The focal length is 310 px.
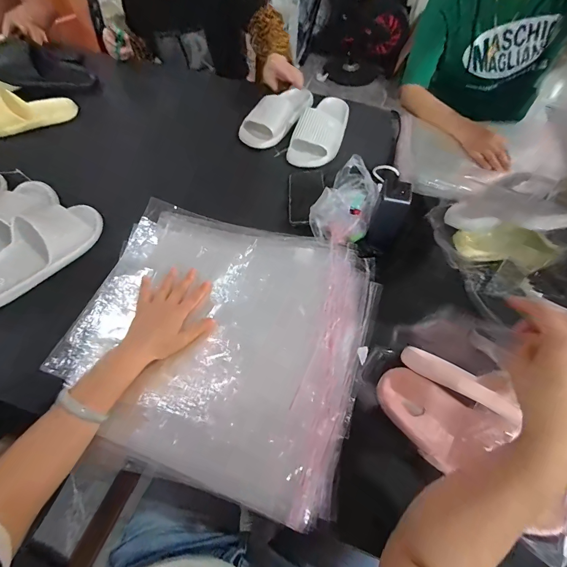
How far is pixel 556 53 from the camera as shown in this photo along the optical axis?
783 millimetres

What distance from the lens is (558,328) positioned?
26.8cm

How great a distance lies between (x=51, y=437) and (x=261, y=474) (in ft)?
0.899

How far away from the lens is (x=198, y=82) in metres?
1.143

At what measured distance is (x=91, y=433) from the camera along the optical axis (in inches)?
16.52

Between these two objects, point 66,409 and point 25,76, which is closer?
point 66,409

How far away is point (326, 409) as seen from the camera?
1.370 feet

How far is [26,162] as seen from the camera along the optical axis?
87.2cm

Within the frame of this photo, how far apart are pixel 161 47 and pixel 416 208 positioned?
1042mm

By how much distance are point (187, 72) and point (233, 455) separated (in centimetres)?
124.6

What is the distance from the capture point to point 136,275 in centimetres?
54.0

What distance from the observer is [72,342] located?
454 millimetres

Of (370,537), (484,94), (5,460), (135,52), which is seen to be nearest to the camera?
(5,460)

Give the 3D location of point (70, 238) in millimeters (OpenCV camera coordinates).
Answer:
(-405, -85, 586)

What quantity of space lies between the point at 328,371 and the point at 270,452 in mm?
134

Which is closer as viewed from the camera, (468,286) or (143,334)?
(143,334)

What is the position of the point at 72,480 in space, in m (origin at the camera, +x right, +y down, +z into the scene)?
(-0.716, 0.669, 1.046)

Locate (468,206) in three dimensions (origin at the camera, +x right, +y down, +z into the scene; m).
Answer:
(0.369, -0.153, 0.616)

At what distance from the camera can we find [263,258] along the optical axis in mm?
550

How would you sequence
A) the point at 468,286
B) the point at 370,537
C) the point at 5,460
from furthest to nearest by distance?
the point at 468,286, the point at 370,537, the point at 5,460

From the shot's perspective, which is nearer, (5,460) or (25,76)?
(5,460)

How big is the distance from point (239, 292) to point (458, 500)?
0.390 meters

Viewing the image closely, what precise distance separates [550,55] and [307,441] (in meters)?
1.096
